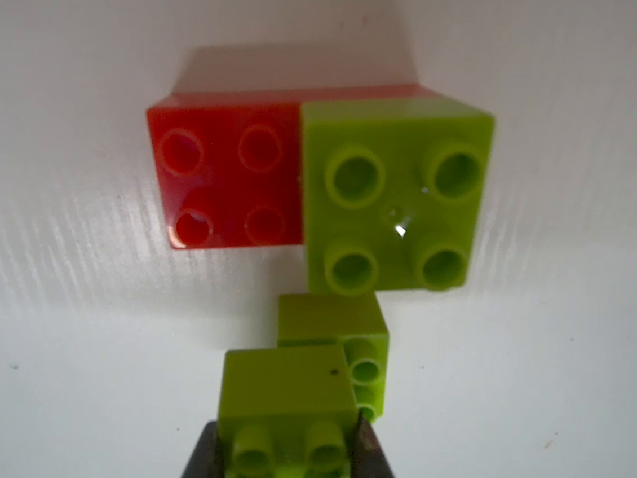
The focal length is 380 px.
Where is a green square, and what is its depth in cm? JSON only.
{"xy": [394, 194], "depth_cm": 6.6}
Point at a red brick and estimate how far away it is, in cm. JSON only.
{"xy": [228, 180], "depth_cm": 8.1}
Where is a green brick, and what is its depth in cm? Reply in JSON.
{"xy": [284, 386], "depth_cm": 8.9}
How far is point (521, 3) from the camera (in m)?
0.092
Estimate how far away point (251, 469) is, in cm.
8.3
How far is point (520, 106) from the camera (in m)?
0.102
